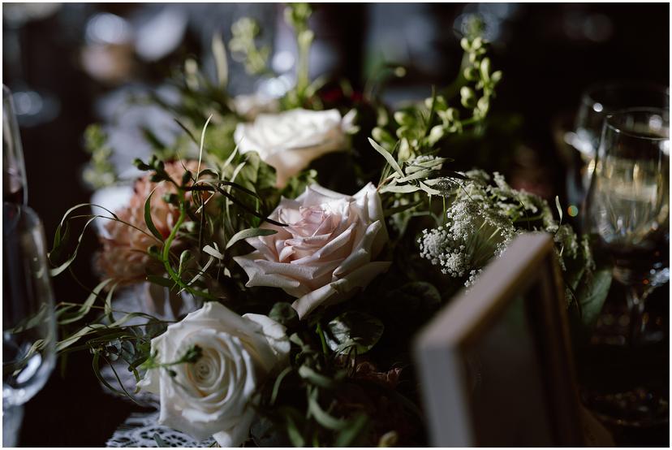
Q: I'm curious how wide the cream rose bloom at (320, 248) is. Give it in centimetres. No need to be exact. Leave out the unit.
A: 8
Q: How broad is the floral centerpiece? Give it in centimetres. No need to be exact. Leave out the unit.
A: 28
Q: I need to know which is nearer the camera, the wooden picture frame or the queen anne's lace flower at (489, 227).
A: wooden picture frame
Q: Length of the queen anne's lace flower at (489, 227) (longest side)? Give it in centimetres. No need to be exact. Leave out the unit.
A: 9
